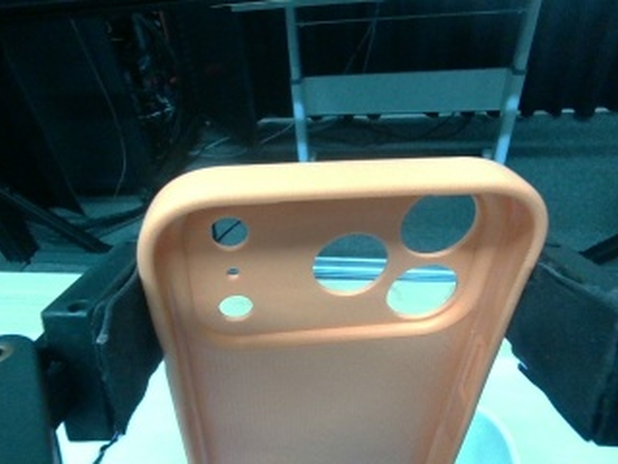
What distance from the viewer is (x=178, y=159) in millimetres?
1788

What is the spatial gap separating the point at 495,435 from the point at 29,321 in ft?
1.35

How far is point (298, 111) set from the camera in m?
1.56

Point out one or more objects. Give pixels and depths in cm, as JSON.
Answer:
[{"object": "orange phone case", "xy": [346, 406], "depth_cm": 10.3}]

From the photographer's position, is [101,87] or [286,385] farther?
[101,87]

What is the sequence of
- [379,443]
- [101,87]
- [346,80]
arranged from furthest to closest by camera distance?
[346,80]
[101,87]
[379,443]

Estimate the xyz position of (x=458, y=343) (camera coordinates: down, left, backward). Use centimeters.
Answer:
(2.5, -3.3, -9.5)

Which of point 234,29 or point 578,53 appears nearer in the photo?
point 234,29

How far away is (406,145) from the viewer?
5.924ft

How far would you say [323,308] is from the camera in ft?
0.29

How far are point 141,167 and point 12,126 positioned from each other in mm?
407

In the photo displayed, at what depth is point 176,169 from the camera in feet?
5.83

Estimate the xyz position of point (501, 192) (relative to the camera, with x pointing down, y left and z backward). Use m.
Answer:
(-0.007, -0.033, -0.073)

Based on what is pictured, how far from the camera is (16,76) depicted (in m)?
1.08

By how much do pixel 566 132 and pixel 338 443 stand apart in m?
2.07

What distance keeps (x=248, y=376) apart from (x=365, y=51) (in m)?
1.77

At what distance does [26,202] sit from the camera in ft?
4.26

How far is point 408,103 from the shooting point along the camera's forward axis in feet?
5.00
